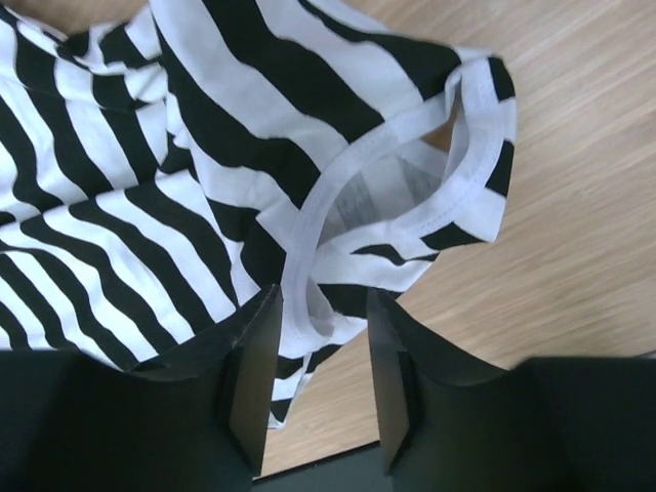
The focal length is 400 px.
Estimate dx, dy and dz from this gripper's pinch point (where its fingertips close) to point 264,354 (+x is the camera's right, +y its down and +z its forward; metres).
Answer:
(-0.015, 0.011, -0.041)

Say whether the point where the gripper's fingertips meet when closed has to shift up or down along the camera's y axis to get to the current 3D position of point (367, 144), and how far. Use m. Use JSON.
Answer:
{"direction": "up", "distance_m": 0.062}

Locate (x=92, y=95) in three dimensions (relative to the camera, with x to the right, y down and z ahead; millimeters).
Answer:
(-119, -75, 200)

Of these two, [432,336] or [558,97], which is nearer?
[432,336]

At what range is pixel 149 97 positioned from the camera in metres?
0.198

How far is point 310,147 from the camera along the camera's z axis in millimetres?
179

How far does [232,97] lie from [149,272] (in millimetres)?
131

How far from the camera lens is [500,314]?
0.711ft

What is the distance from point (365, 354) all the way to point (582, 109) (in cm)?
16.9

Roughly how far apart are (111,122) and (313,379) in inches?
7.61

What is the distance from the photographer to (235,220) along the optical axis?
188 millimetres

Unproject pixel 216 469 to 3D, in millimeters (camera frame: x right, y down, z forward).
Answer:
(-21, 41, 73)

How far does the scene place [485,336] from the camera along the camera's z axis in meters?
0.224

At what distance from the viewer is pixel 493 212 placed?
0.160 m

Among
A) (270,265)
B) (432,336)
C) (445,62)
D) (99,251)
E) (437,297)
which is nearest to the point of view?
(432,336)

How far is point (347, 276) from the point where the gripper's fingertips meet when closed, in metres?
0.046

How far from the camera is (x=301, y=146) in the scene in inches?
7.06

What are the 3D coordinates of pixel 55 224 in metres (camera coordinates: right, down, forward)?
(-0.163, -0.012, 0.236)

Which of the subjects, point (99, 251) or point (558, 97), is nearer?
point (558, 97)

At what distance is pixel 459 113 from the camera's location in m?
0.165

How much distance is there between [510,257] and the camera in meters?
0.202

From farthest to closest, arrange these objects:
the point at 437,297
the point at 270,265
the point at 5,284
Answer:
the point at 5,284 > the point at 437,297 > the point at 270,265

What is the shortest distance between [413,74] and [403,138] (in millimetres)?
26

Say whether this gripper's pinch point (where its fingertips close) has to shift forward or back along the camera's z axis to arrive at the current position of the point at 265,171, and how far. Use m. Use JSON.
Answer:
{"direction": "forward", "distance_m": 0.033}

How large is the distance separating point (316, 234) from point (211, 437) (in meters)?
0.124

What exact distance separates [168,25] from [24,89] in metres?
0.107

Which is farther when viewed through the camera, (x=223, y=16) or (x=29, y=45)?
(x=29, y=45)
